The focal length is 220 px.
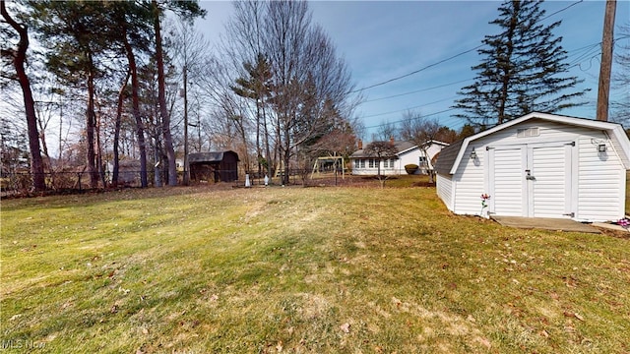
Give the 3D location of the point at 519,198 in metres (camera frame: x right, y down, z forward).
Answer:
(5.37, 0.56, 5.79)

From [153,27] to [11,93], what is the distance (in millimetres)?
8043

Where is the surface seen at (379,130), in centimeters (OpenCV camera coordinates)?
(1111, -806, 3791)

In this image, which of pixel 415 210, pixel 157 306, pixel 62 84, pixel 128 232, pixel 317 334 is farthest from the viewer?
pixel 62 84

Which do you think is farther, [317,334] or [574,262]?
[574,262]

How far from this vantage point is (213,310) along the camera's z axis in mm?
2346

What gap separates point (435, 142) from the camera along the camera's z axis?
22672mm

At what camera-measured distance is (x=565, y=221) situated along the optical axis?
523cm

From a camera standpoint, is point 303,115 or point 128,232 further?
point 303,115

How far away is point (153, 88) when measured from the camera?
48.8ft

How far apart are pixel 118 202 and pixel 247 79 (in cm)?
1047

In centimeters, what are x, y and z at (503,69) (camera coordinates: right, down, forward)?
(1304, -746, 1522)

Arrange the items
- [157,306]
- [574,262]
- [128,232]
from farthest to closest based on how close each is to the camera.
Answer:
[128,232] → [574,262] → [157,306]

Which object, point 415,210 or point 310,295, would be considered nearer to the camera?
point 310,295

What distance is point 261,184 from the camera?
636 inches

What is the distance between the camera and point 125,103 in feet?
46.4

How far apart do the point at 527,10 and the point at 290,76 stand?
15835mm

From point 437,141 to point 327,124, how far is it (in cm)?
1687

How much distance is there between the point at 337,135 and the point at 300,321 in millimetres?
14197

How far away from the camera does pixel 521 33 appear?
48.1 feet

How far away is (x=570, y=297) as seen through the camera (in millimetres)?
2506

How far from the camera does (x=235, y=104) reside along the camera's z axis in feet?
50.9

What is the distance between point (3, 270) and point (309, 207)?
5813 mm
